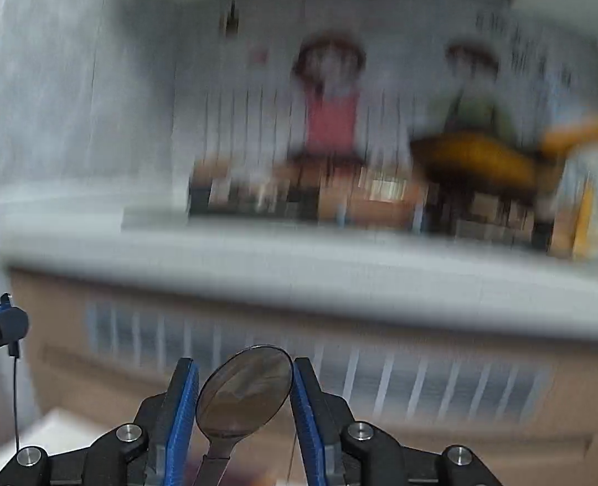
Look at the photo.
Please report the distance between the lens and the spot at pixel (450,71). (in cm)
~74.9cm.
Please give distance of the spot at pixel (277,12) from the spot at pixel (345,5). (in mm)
~189mm.
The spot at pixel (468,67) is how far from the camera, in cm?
~73.6cm.
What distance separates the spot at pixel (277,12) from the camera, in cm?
~80.7cm.
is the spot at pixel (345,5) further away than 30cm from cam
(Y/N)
Y.
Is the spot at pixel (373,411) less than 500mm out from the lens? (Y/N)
Y.
